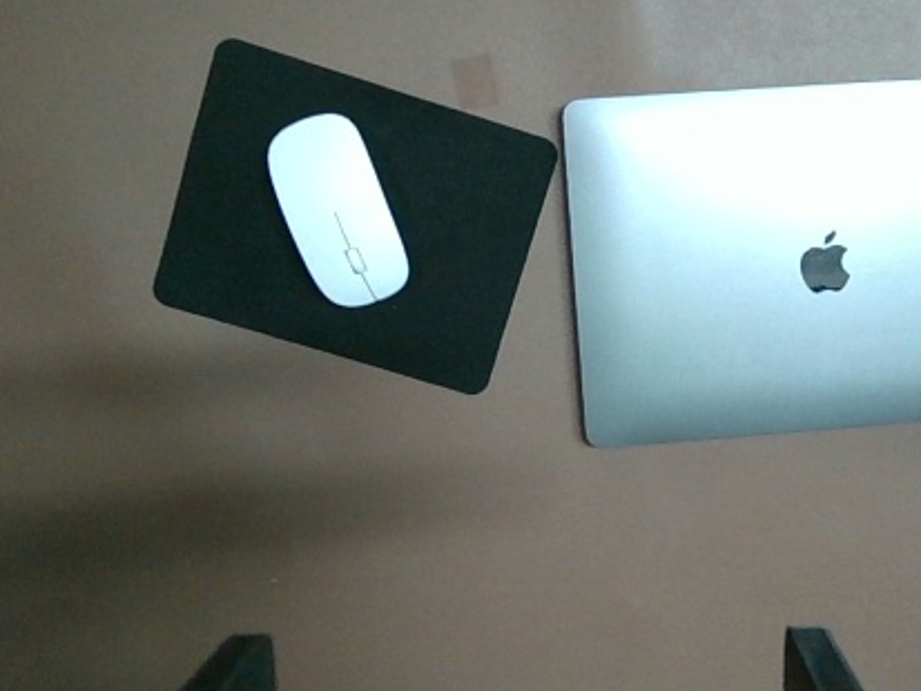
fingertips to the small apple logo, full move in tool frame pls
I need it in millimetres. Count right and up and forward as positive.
[+151, +64, +370]
